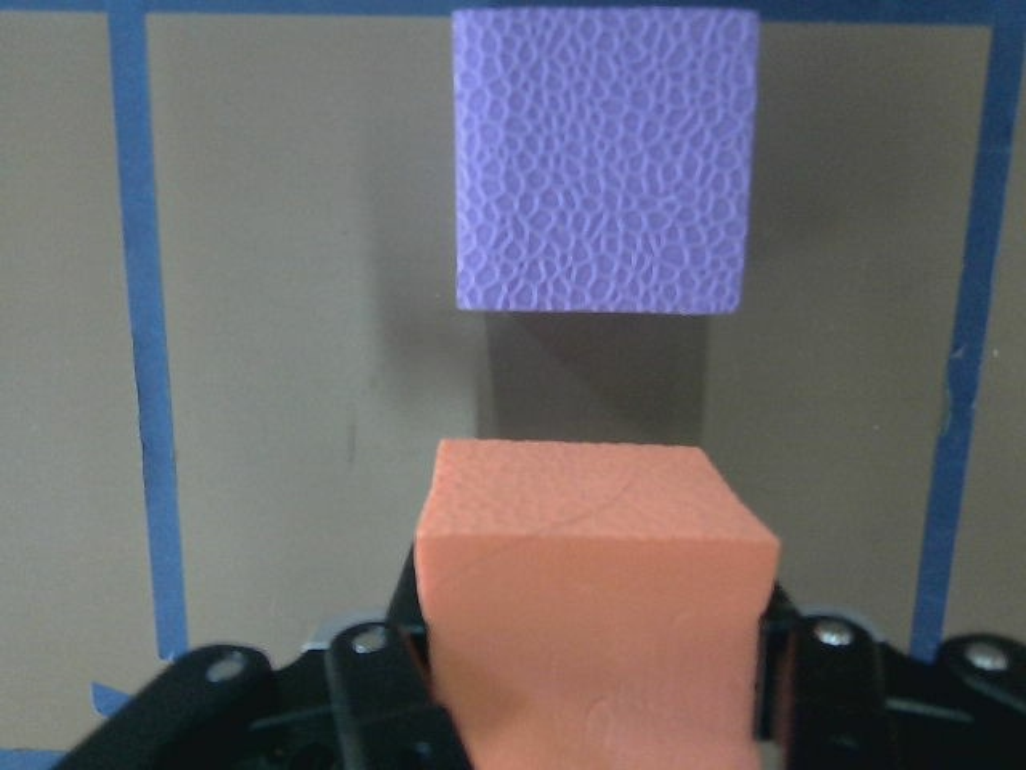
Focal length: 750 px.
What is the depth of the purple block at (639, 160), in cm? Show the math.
True size ≈ 5.7 cm
Edge pixels: (456, 157), (751, 162)
Apparent size = √((751 − 456)² + (162 − 157)²) = 295 px
Depth = focal length × true size / apparent size = 750 × 5.7 / 295 = 14.5 cm
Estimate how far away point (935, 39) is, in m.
0.200
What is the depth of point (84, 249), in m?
0.213
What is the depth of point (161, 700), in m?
0.097
